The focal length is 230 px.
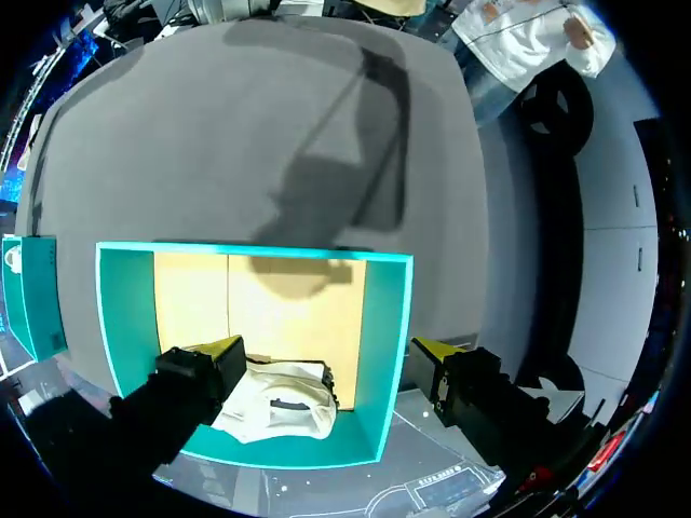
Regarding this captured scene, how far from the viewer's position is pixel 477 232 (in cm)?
40.3

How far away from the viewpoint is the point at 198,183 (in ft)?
1.009

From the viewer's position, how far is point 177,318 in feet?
0.981

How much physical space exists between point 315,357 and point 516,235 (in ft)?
5.676

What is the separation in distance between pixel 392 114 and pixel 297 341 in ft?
1.434

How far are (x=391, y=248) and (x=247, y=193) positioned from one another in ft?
0.803

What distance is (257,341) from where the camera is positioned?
0.324m

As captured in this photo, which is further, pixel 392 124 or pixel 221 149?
pixel 392 124

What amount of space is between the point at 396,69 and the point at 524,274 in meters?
1.737

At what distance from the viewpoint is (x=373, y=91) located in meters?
0.358

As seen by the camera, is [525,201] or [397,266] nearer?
[397,266]

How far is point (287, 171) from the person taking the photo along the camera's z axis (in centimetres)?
33.5

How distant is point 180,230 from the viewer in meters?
0.304

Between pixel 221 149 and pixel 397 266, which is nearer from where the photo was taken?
pixel 397 266

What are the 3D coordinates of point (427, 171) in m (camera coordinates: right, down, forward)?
(0.163, -0.161, 0.378)

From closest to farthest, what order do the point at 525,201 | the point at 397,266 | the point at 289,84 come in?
the point at 397,266 → the point at 289,84 → the point at 525,201

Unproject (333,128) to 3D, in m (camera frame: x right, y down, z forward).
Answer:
(-0.009, -0.221, 0.346)

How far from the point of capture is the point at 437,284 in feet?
1.265

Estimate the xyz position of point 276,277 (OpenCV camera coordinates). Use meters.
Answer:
(-0.091, 0.029, 0.329)

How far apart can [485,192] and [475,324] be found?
0.933 ft

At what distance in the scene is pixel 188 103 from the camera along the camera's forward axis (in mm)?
294

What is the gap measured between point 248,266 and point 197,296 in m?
0.102

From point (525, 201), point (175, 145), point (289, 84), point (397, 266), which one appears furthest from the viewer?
point (525, 201)
